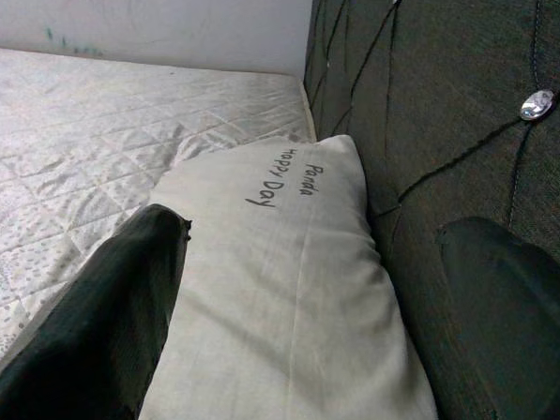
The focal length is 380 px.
Camera-to-spot at 431,336 range?
Options: 0.51 m | 0.19 m | 0.84 m | 0.31 m
Answer: 0.31 m
how far away is the spot at 150,99 from the camera in this shot
Options: 0.53 m | 1.01 m | 1.94 m
Answer: 1.01 m
Between the spot at 431,336 and the spot at 30,197, what's the distance?
Options: 0.65 m | 0.32 m
Answer: 0.65 m
Is the distance from the camera to the spot at 375,125 smaller than the distance from the camera to the spot at 30,197?
Options: Yes | No
Answer: Yes
